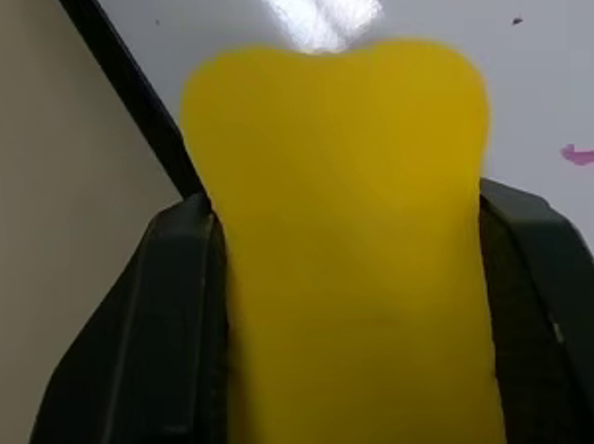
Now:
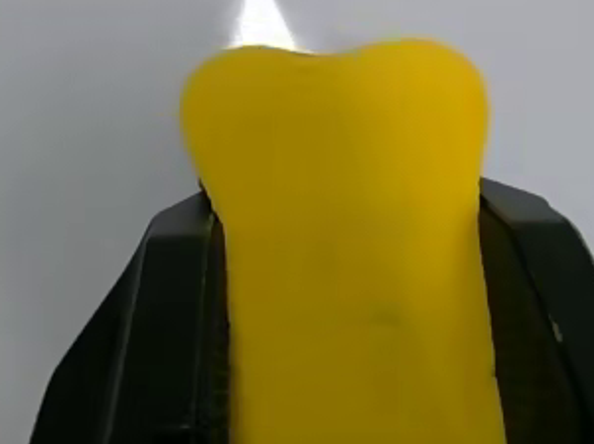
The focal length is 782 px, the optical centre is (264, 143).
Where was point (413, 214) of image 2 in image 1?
moved
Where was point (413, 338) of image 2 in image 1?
moved
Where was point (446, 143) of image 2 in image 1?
moved
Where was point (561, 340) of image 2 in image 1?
on the gripper
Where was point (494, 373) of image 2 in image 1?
on the gripper
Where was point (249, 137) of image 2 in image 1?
moved
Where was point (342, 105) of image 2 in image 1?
moved
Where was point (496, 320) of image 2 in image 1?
on the gripper
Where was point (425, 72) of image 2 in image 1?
moved
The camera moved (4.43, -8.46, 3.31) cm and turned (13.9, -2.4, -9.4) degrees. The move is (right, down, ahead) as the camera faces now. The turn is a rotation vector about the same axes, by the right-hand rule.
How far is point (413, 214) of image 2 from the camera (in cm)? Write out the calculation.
Same point in image 1: it moved, so can't triangulate
Depth ≈ 8.6 cm
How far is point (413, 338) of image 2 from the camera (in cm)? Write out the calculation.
Same point in image 1: it moved, so can't triangulate
Depth ≈ 8.0 cm
